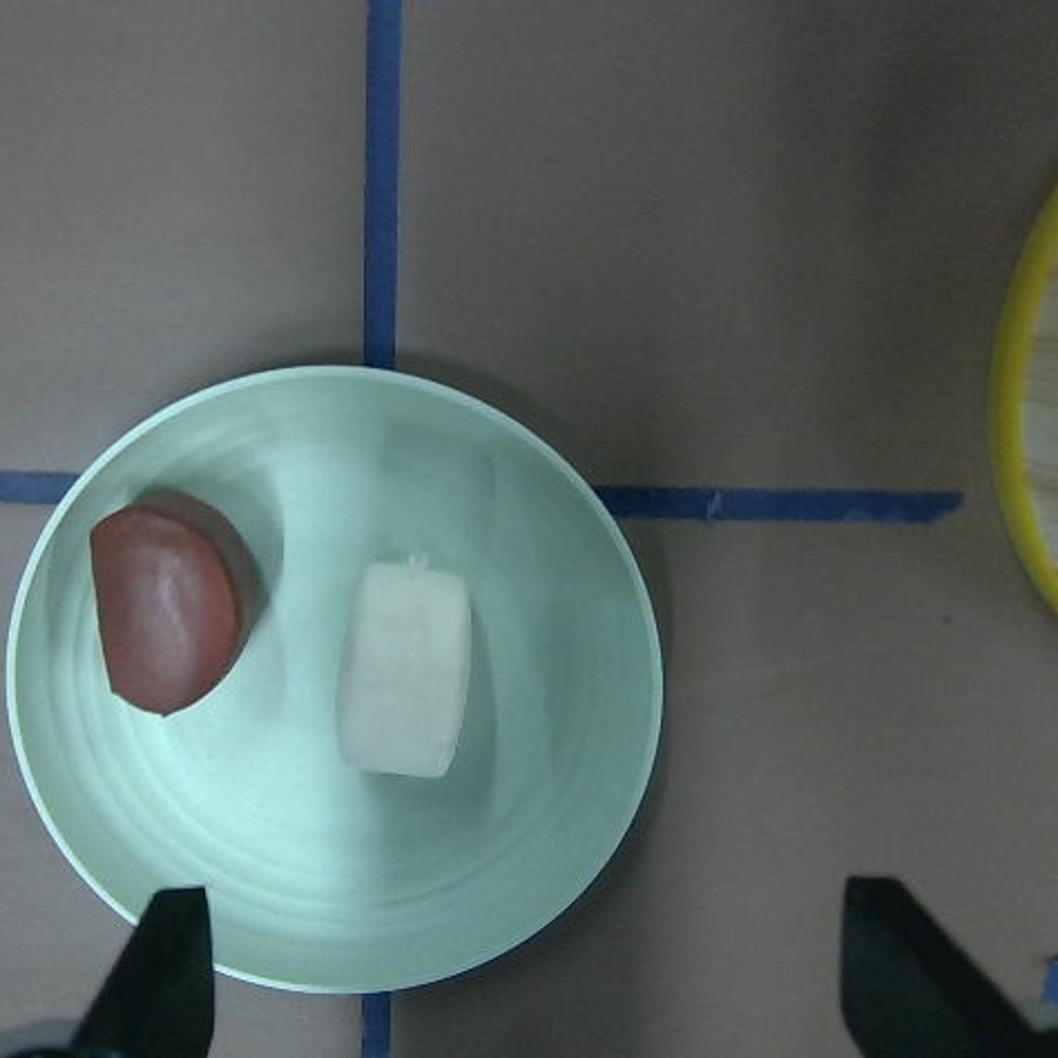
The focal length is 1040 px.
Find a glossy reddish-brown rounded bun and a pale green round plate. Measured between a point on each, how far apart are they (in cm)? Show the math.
Glossy reddish-brown rounded bun: pixel (177, 581), depth ≈ 29.5 cm
Pale green round plate: pixel (356, 882), depth ≈ 34.9 cm
Difference in the image plane ≈ 11.4 cm
Depth difference = 34.9 - 29.5 = 5.4 cm
Distance = √(difference in the image plane² + depth difference²) = √(11.4² + 5.4²) = 12.6 cm
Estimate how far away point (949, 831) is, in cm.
35.4
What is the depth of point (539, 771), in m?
0.342
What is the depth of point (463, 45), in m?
0.304
